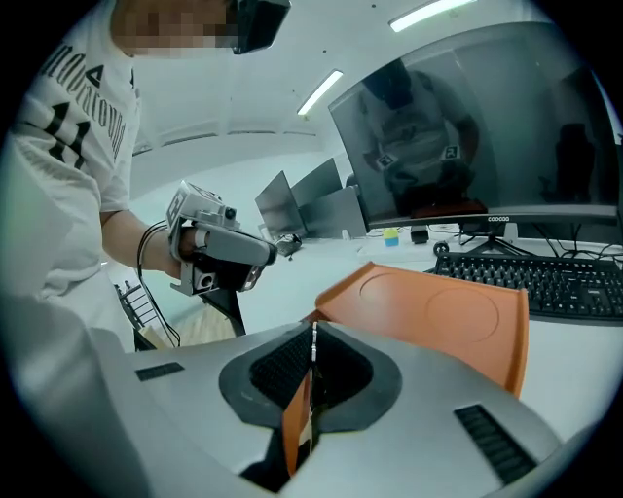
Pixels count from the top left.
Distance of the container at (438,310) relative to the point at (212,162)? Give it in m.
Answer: 3.95m
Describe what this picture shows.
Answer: A fisheye view over a gripper shows a white desk with an orange tray, a keyboard and several monitors, while a person in a white shirt stands at the left holding a handheld device.
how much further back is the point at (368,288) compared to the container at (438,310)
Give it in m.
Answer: 0.09m
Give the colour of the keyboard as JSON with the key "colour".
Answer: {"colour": "black"}
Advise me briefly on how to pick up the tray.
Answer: Grip it by its raised rim.
